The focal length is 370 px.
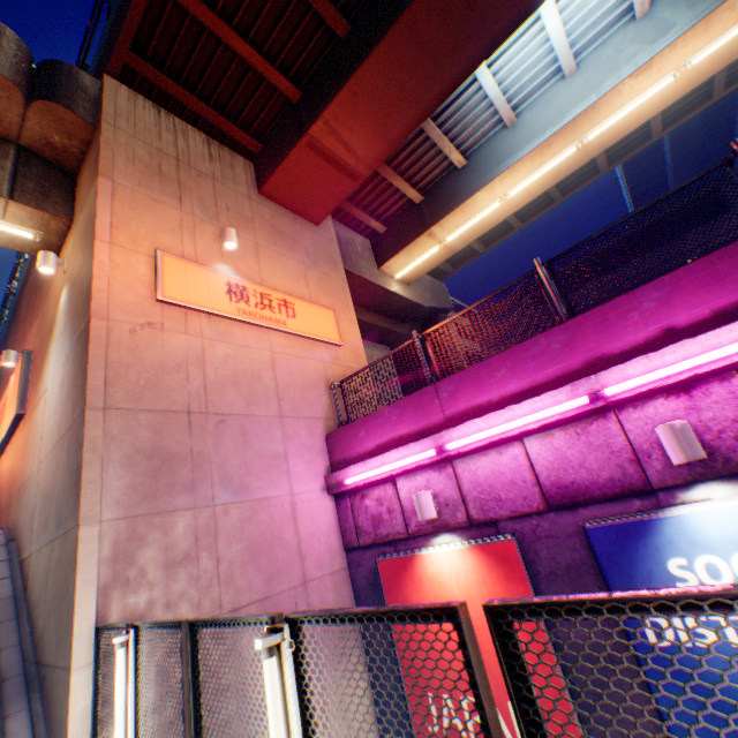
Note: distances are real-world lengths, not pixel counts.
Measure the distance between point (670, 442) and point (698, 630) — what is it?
75.4 inches

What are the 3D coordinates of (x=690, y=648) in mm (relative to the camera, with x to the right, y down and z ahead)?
(3308, 2880, 3801)

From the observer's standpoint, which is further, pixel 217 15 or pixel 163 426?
pixel 217 15

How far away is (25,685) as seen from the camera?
4.41 m

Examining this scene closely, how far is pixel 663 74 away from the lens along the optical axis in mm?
9484

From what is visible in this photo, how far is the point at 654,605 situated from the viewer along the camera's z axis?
112 centimetres

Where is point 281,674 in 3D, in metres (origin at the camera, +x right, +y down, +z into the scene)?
(-0.48, 1.70, 2.05)

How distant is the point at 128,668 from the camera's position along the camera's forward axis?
3.44m

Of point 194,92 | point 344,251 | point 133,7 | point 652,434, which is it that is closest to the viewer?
point 652,434

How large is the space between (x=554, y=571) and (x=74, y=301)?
891cm

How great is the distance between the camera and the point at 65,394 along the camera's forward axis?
20.2ft

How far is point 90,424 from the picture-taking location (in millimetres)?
5035

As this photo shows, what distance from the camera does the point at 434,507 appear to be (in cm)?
579

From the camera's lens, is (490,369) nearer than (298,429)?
Yes

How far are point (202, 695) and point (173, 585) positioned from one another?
2794 millimetres

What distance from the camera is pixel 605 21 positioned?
9.45m

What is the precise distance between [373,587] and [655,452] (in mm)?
5041

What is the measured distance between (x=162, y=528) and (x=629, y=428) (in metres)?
6.25

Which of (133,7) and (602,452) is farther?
(133,7)

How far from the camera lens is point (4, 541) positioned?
6.83m

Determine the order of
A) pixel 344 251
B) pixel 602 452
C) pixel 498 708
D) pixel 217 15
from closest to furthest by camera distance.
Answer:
1. pixel 602 452
2. pixel 498 708
3. pixel 217 15
4. pixel 344 251

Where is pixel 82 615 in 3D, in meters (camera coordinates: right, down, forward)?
(-3.28, 2.81, 4.22)

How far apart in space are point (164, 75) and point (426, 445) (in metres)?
9.92
